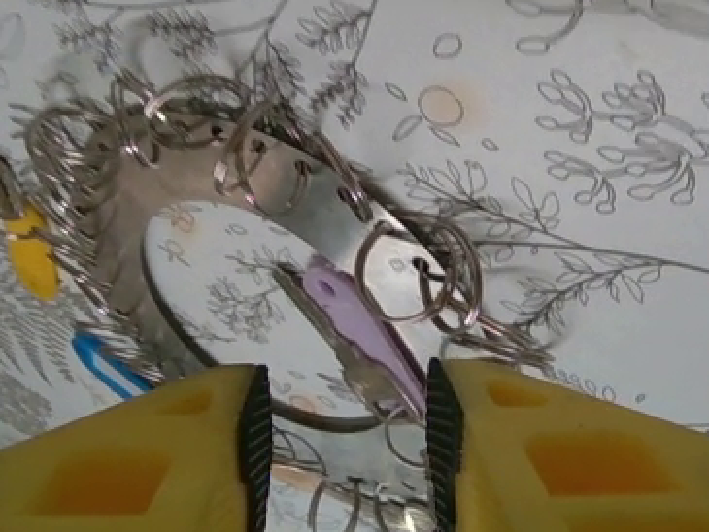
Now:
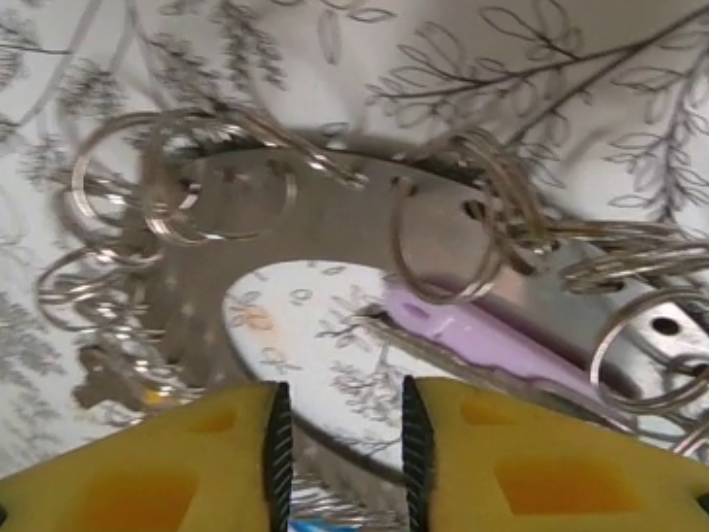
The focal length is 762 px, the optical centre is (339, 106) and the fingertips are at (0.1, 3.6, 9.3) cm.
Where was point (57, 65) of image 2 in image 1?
out of view
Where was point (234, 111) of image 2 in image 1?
[296, 117]
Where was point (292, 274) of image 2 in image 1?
[242, 216]
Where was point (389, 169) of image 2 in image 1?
[382, 213]
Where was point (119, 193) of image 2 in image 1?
[141, 93]
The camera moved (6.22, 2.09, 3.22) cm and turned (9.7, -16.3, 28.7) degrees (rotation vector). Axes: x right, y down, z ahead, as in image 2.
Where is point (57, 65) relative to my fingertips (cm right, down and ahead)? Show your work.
Same point in image 1: out of view, so can't triangulate
Estimated depth: about 14.0 cm
Right of the camera = (x - centre x) * depth / focal length = (57 - 339) * 14.0 / 762 = -5.2 cm
Down from the camera = (y - centre y) * depth / focal length = (65 - 106) * 14.0 / 762 = -0.8 cm
From the fingertips = (right, down, depth) - fingertips = (-5.2, -0.8, 14.0) - (0.1, 3.6, 9.3) = (-5.3, -4.4, 4.7) cm
Between the fingers? no
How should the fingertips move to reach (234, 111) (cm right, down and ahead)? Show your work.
Same point in image 1: (296, 117)
Lens distortion: small
Corrected for the turn = (296, 117) rotated by (-9.7, 16.3, -28.7) degrees = (553, 210)
Parallax in x = 553 - 234 = 319 px
Pixels from centre = 553 - 339 = 214 px
Depth = (focal length * move right - pixels from centre * move ahead) / parallax = (762 * 6.22 - 214 * 3.22) / 319 = (4739.64 - 689.08) / 319 = 4050.56 / 319 = 12.7 cm
Right of the camera = (x - centre x) * depth / focal length = (234 - 339) * 12.7 / 762 = -1.8 cm
Down from the camera = (y - centre y) * depth / focal length = (111 - 106) * 12.7 / 762 = 0.1 cm
From the fingertips = (right, down, depth) - fingertips = (-1.8, 0.1, 12.7) - (0.1, 3.6, 9.3) = (-1.9, -3.5, 3.4) cm
Between the fingers? no
